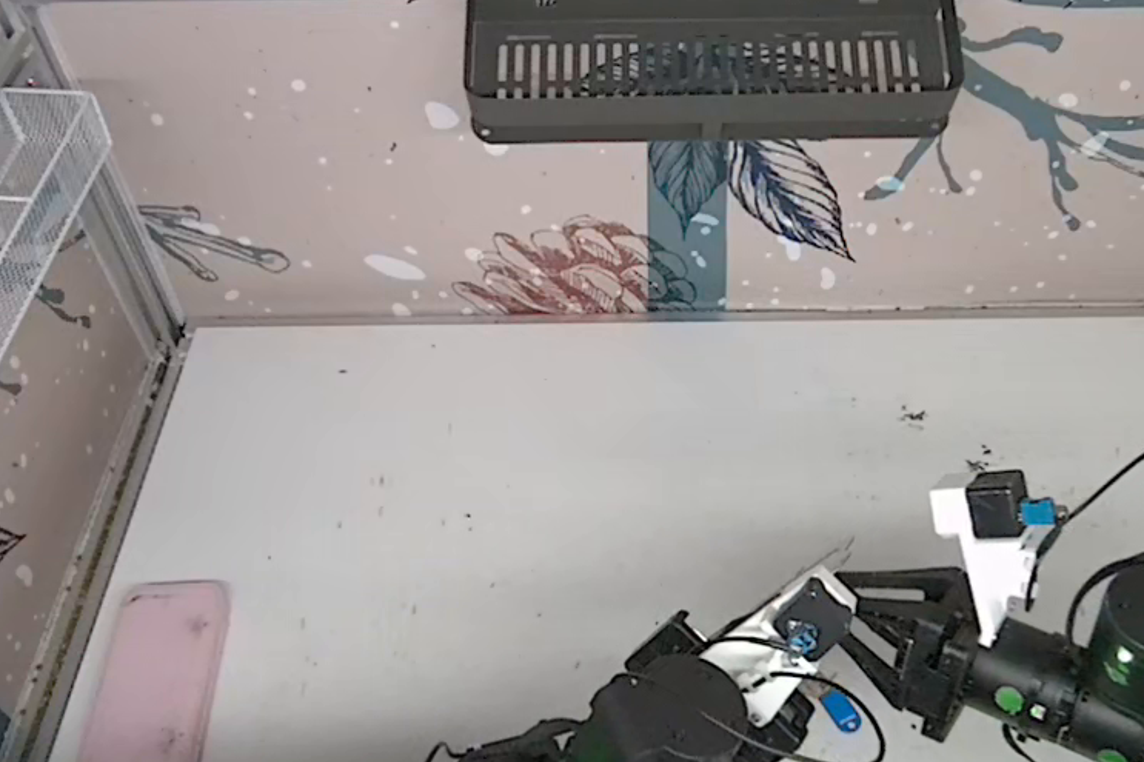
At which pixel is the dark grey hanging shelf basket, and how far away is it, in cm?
(550, 59), 97.3 cm
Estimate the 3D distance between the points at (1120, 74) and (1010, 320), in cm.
30.3
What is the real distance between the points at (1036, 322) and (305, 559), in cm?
82.7
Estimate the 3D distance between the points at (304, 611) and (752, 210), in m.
0.614
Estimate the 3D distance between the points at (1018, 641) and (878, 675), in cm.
8.2
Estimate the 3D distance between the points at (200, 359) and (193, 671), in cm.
41.9
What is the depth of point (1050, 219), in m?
1.210
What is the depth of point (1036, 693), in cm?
61.1
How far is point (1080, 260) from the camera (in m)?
1.238
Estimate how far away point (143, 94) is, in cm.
109.3
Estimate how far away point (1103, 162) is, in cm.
115.2
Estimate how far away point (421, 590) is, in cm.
103.0
